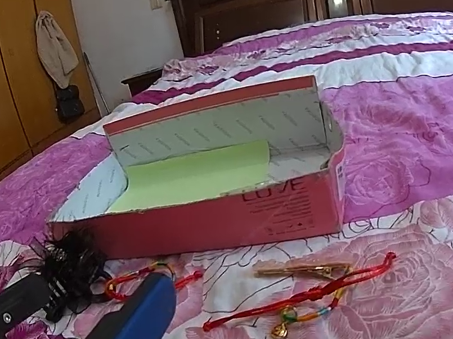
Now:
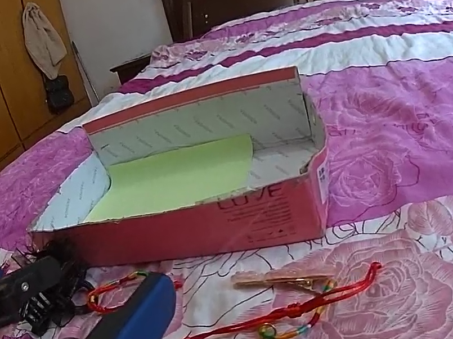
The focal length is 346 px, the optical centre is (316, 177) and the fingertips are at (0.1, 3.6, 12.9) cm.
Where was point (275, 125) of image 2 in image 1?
[292, 131]
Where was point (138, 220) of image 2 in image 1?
[161, 211]
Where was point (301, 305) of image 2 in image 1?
[322, 288]
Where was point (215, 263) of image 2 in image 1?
[236, 254]
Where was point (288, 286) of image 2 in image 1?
[308, 275]
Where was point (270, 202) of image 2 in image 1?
[292, 195]
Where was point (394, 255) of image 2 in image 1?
[408, 246]
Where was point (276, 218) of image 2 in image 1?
[297, 211]
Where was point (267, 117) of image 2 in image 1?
[285, 124]
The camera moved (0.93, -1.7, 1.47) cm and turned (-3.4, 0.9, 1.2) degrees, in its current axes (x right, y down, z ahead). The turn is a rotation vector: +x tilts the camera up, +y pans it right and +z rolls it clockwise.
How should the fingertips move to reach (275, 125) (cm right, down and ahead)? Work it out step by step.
Same point in image 1: (292, 131)
Lens distortion: too large to triangulate
Depth ~ 36.3 cm
Right of the camera = (x - centre x) * depth / focal length = (275 - 316) * 36.3 / 346 = -4.3 cm
Down from the camera = (y - centre y) * depth / focal length = (125 - 177) * 36.3 / 346 = -5.5 cm
Offset = (right, down, depth) - fingertips = (-4.3, -5.5, 36.3) - (0.1, 3.6, 12.9) = (-4.4, -9.1, 23.4) cm
Is that point where the fingertips would close? no
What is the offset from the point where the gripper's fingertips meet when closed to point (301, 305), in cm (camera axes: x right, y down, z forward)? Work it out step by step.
Same point in image 1: (322, 288)
Lens distortion: small
Corrected for the turn = (322, 288) rotated by (3.4, -0.9, -1.2) degrees = (319, 266)
Shift in y = 266 - 305 = -39 px
Pixels from centre = 266 - 177 = 89 px
Depth = (focal length * move down - pixels from centre * move ahead) / shift = (346 * (-1.7) - 89 * 1.47) / (-39) = (-588.2 - 130.83) / (-39) = -719.03 / (-39) = 18.4 cm
Right of the camera ~ -0.8 cm
Down from the camera ~ 7.2 cm
Offset = (right, down, depth) - fingertips = (-0.8, 7.2, 18.4) - (0.1, 3.6, 12.9) = (-0.9, 3.6, 5.5) cm
Is that point where the fingertips would close? no
